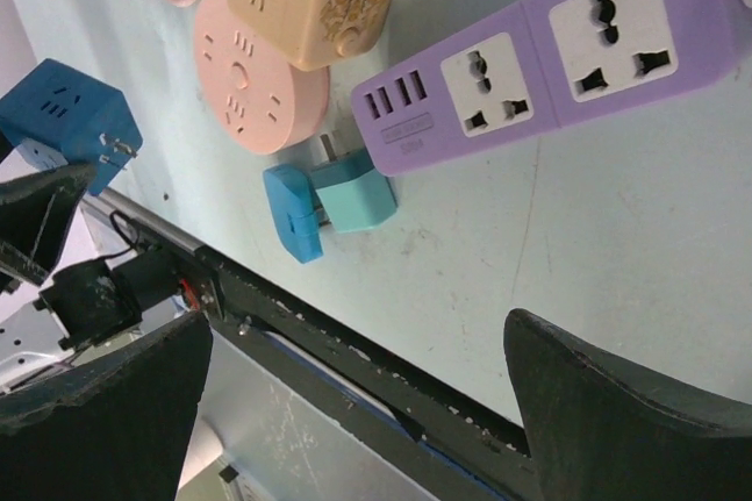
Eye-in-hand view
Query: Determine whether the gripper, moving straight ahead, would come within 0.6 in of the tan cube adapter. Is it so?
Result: No.
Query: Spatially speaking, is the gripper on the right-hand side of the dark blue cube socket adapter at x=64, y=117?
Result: Yes.
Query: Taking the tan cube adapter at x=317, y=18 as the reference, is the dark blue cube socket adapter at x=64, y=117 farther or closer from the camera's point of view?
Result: Farther.
